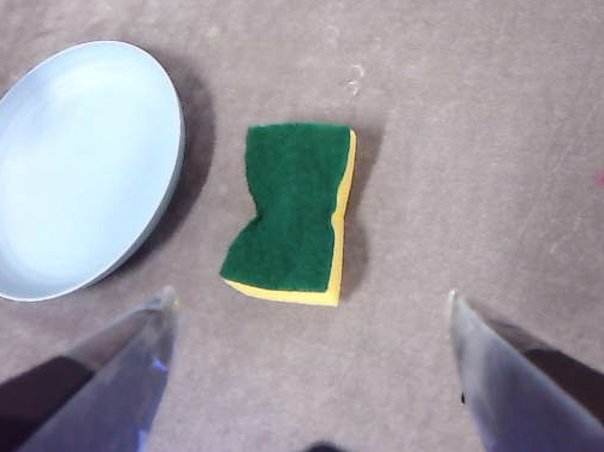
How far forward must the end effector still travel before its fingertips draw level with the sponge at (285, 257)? 149mm.
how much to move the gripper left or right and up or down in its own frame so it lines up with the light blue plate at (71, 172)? Left 183mm, down 56mm.
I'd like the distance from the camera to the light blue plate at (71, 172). 411mm.
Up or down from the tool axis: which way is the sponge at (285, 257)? Down.
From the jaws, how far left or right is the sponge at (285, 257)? Left 16mm.
